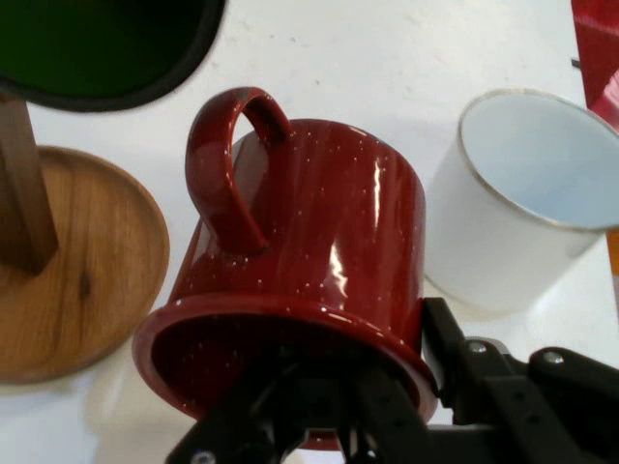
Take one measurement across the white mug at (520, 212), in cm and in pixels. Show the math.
Real span ≈ 13.3 cm
Opposite edges: (479, 307), (569, 102)
Span in pixels = √((569 − 479)² + (307 − 102)²) = 224 px
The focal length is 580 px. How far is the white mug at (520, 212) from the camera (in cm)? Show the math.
Depth = focal length × real span ÷ span in pixels = 580 × 13.3 ÷ 224 = 34.4 cm
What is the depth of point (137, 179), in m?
0.380
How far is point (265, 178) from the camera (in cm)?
16.2
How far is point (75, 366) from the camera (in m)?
0.290
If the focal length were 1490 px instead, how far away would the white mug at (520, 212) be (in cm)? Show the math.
Depth = focal length × real span ÷ span in pixels = 1490 × 13.3 ÷ 224 = 88.5 cm
